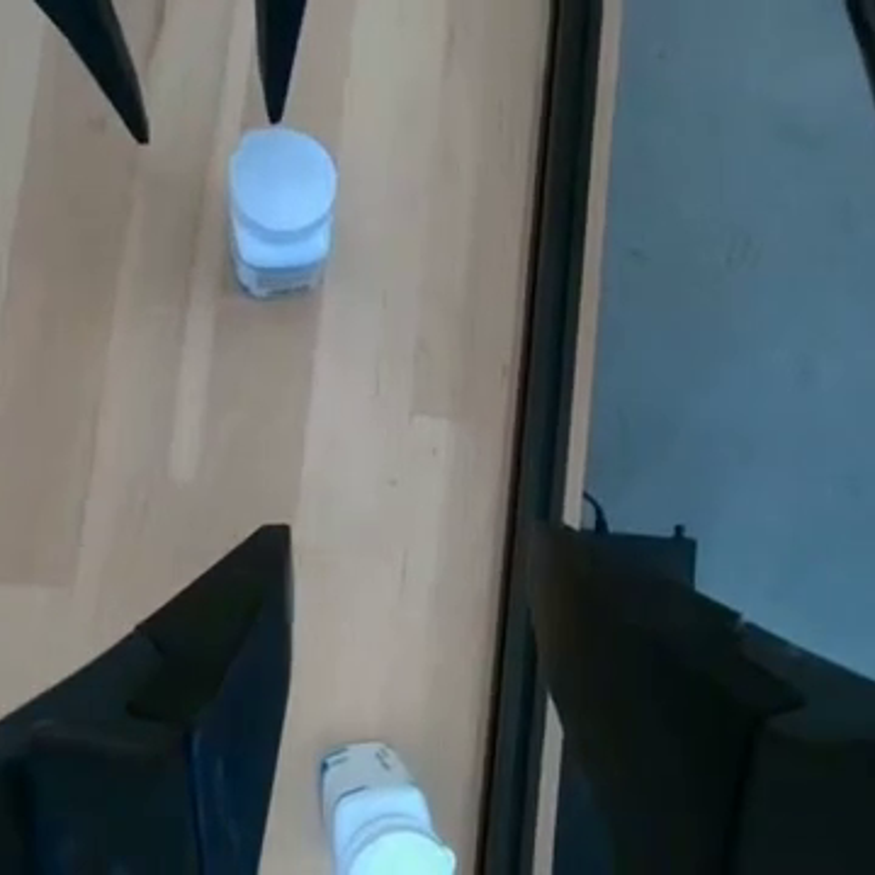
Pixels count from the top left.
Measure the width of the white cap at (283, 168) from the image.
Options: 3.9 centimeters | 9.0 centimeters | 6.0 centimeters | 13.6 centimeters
3.9 centimeters
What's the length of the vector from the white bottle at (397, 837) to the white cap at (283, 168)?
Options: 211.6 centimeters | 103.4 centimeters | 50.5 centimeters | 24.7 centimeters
24.7 centimeters
